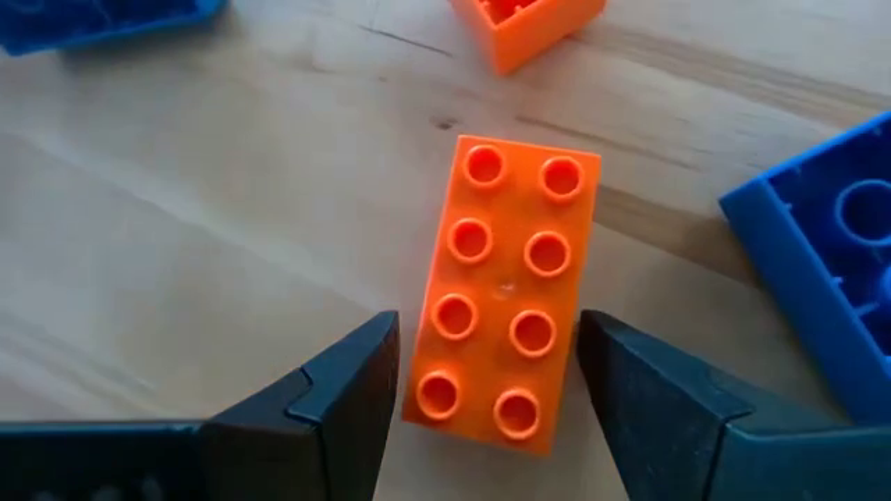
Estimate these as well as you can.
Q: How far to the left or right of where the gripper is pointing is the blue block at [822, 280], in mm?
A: right 57 millimeters
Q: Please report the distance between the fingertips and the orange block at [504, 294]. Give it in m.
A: approximately 0.020 meters
